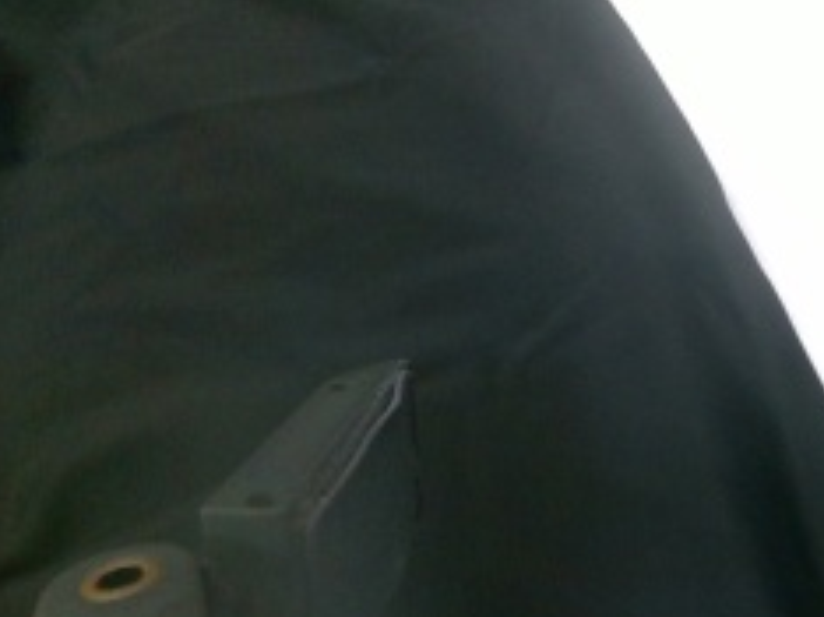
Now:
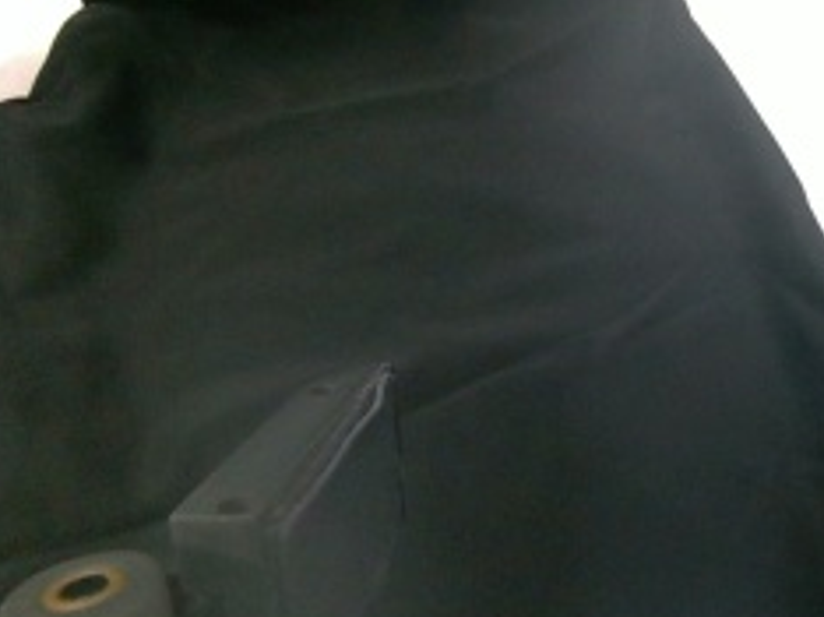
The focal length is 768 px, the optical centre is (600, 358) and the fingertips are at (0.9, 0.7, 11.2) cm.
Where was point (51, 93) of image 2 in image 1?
out of view
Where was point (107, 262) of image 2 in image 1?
out of view
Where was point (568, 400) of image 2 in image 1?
[485, 418]
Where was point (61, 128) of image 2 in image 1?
out of view
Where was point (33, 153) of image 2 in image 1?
out of view
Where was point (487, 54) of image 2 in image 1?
[390, 39]
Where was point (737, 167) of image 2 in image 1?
[654, 163]
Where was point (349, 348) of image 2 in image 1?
[242, 368]
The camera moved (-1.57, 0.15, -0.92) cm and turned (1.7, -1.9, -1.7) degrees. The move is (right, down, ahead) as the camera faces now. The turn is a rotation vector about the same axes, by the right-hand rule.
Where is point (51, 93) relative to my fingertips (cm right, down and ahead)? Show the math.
In image 1: out of view, so can't triangulate
Depth by eye ≈ 23.2 cm
Right of the camera ≈ -16.8 cm
Down from the camera ≈ -8.1 cm
Offset = (right, down, depth) - fingertips = (-16.8, -8.1, 23.2) - (0.9, 0.7, 11.2) = (-17.7, -8.8, 12.0) cm
Would the fingertips close on that exact spot? no
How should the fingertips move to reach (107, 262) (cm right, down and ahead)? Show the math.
In image 1: out of view, so can't triangulate
Depth by eye ≈ 19.7 cm
Right of the camera ≈ -12.8 cm
Down from the camera ≈ -2.5 cm
Offset = (right, down, depth) - fingertips = (-12.8, -2.5, 19.7) - (0.9, 0.7, 11.2) = (-13.7, -3.2, 8.5) cm
Would the fingertips close on that exact spot? no
